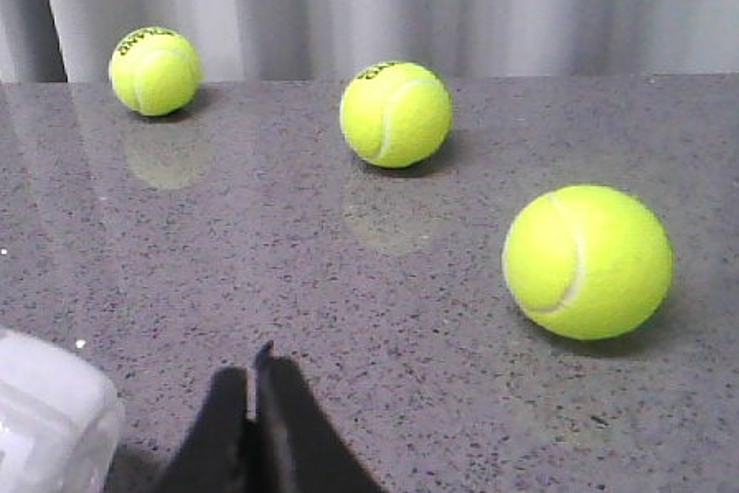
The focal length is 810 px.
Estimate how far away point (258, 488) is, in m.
0.094
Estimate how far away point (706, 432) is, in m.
0.299
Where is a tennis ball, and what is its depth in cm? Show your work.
Pixel: (586, 258)
Endpoints: (587, 185), (587, 338)
Size in pixels = 338 − 185 = 153 px
True size ≈ 6.3 cm
Distance from the camera = focal length × true size / size in pixels = 810 × 6.3 / 153 = 33.4 cm
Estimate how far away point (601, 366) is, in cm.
33.4
